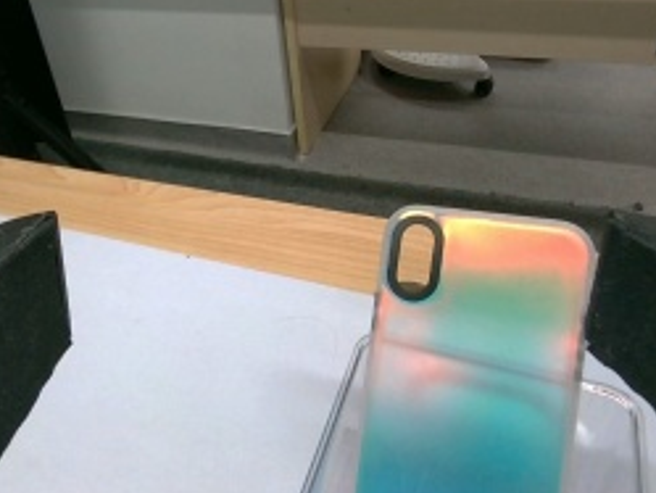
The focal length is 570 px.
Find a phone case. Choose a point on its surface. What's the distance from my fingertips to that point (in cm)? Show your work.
Where the fingertips would meet: at (320, 229), depth ≈ 11.2 cm
Phone case: at (475, 338), depth ≈ 20.4 cm
Forward = object depth - fingertip depth = 20.4 - 11.2 = 9.2 cm
Right of the fingertips ≈ 6.3 cm
Down from the fingertips ≈ 4.5 cm
Total distance = √(forward² + right² + down²) = √(9.2² + 6.3² + 4.5²) = 12.0 cm
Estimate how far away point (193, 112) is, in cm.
168.6
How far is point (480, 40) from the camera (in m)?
1.251
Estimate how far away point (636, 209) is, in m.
1.311
